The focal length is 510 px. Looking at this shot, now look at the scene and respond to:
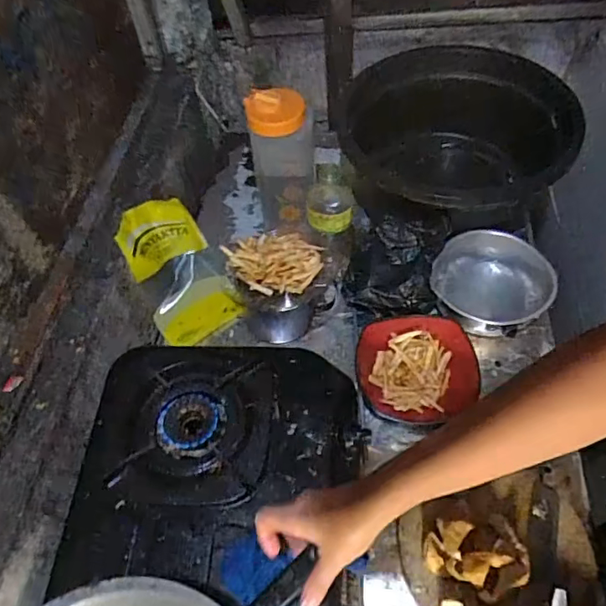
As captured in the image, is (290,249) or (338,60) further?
(338,60)

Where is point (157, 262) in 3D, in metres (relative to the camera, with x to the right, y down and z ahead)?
(-0.255, -0.071, 0.898)

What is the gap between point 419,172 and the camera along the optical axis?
3.734 ft

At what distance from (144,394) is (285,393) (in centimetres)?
19.6

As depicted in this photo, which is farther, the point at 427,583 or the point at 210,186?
the point at 210,186

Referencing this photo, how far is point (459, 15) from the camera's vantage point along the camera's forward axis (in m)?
1.14

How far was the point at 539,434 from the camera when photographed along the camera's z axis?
38.1 cm

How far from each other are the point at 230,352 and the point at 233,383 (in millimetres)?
48

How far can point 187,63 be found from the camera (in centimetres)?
113.8

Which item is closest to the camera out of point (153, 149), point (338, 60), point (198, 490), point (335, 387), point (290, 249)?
point (198, 490)

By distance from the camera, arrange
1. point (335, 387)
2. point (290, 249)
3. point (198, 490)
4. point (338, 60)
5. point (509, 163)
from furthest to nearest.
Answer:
point (338, 60) > point (509, 163) > point (290, 249) > point (335, 387) > point (198, 490)

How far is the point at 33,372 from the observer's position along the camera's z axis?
2.326ft

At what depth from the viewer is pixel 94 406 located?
2.464ft

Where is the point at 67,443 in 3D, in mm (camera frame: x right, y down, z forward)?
(-328, 195, 712)

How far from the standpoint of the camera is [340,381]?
74.3 centimetres

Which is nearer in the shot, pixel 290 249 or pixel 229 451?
pixel 229 451

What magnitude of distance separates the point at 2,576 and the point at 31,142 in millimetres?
582

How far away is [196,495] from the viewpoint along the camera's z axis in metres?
0.63

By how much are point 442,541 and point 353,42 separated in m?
1.07

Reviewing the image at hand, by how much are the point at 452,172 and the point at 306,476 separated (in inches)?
30.42

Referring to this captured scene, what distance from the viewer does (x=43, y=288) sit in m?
0.76

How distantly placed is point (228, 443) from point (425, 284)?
40.4cm

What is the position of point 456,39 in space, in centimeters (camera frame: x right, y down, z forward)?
(34.9, -59.8, 116.3)
